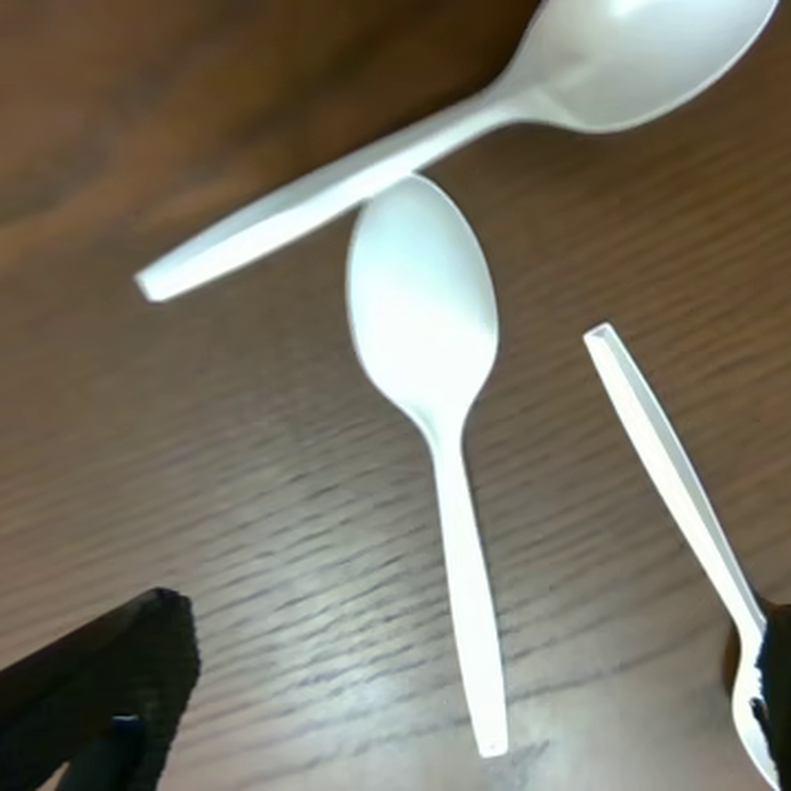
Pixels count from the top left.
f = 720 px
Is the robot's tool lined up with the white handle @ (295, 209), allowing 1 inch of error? no
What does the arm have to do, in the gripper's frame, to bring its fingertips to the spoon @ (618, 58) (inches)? 1.3 inches right, 2.9 inches up, 4.5 inches forward
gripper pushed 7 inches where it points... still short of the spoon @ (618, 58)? no
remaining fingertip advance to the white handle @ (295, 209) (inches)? 4.3 inches
